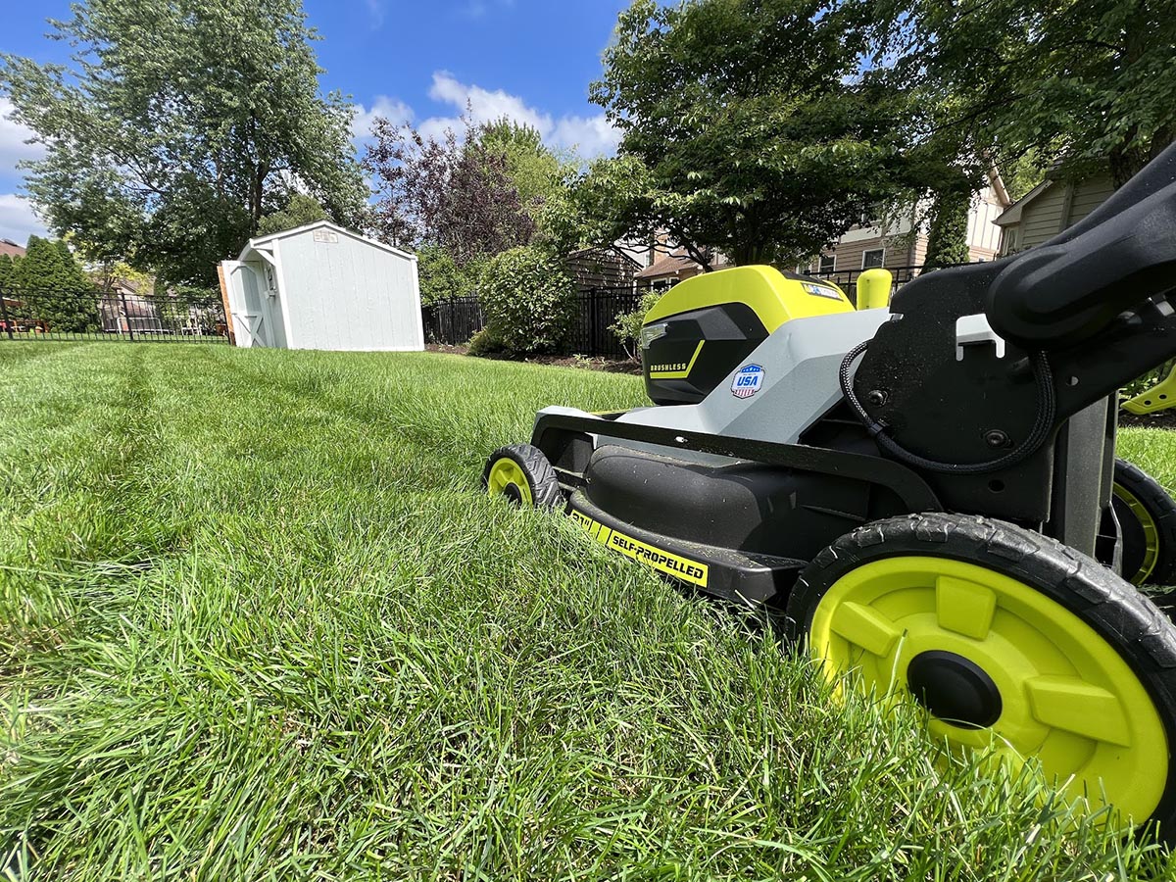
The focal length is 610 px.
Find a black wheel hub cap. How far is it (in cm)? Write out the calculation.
Pixel: (954, 689)
Edge pixels: (910, 662), (1000, 716)
Apparent size = √((1000 − 910)² + (716 − 662)²) = 105 px
True size ≈ 7.1 cm
Distance = focal length × true size ÷ apparent size = 610 × 7.1 ÷ 105 = 41.2 cm
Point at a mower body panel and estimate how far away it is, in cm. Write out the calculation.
Pixel: (722, 327)
Edge pixels: (645, 367), (828, 282)
Apparent size = √((828 − 645)² + (367 − 282)²) = 202 px
True size ≈ 19.3 cm
Distance = focal length × true size ÷ apparent size = 610 × 19.3 ÷ 202 = 58.3 cm
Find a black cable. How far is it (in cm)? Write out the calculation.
Pixel: (953, 466)
Edge pixels: (858, 417), (1052, 427)
Apparent size = √((1052 − 858)² + (427 − 417)²) = 194 px
True size ≈ 13.1 cm
Distance = focal length × true size ÷ apparent size = 610 × 13.1 ÷ 194 = 41.2 cm
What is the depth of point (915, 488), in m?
0.442
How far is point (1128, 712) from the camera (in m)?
0.388
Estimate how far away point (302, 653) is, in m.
0.447
